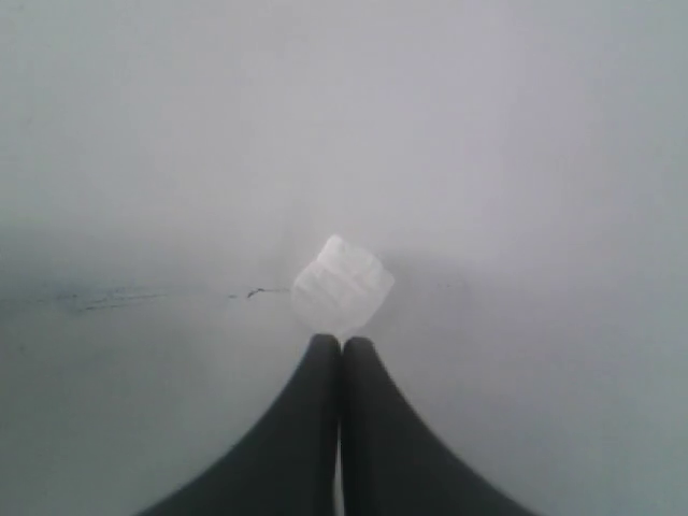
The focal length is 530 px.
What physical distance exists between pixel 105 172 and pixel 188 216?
0.03 m

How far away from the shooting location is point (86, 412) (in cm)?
15.9

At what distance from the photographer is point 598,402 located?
0.18 meters

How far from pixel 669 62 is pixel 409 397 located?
16.3cm

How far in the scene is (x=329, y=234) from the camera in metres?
0.18

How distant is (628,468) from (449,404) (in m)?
0.06

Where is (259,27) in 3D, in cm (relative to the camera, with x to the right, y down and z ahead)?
(-3.0, -7.4, 18.9)

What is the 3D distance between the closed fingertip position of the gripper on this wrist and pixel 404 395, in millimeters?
57

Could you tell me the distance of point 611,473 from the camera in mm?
173

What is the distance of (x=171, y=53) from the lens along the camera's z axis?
184mm

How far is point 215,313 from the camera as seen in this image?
16.8cm

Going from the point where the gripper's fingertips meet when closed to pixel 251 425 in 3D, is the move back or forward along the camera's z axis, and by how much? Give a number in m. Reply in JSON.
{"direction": "forward", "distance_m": 0.043}

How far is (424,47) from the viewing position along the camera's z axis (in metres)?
0.20

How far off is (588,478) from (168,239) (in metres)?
0.15

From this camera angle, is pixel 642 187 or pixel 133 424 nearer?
pixel 133 424

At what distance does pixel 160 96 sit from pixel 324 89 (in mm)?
56

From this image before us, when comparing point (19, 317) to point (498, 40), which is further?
point (498, 40)

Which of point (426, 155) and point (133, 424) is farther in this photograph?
point (426, 155)

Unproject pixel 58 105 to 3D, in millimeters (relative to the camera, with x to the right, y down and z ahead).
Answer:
(-93, -43, 175)

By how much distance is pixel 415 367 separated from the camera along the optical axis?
172 mm

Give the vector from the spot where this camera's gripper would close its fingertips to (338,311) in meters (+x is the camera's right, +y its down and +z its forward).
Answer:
(-0.001, -0.007, 0.053)

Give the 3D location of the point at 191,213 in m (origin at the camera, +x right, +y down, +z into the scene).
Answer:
(-0.049, -0.007, 0.173)

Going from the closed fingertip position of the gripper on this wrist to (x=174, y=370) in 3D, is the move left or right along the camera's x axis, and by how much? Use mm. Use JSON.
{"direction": "left", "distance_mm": 51}

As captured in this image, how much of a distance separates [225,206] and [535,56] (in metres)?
0.13

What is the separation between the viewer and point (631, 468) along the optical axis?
0.17m
